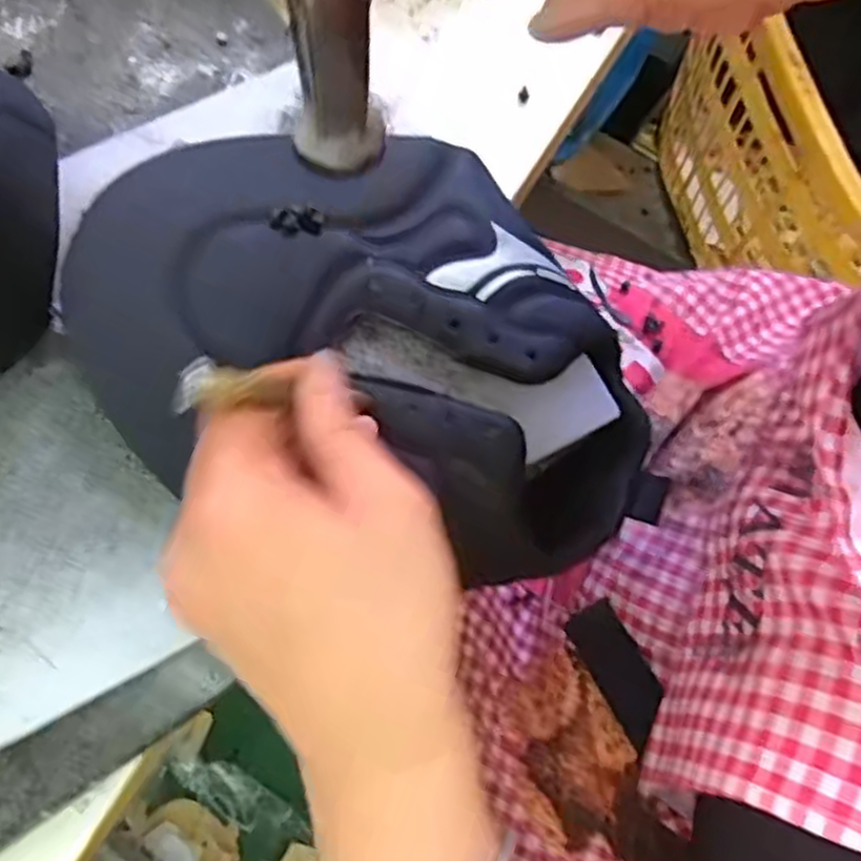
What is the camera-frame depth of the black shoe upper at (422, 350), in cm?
30.0
